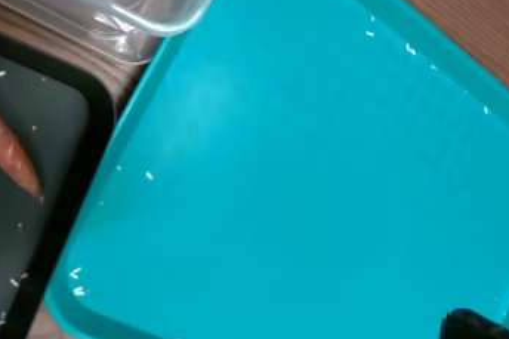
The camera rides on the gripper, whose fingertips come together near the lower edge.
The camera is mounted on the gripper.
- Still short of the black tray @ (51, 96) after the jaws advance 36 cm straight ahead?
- No
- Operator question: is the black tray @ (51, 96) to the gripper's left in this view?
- Yes
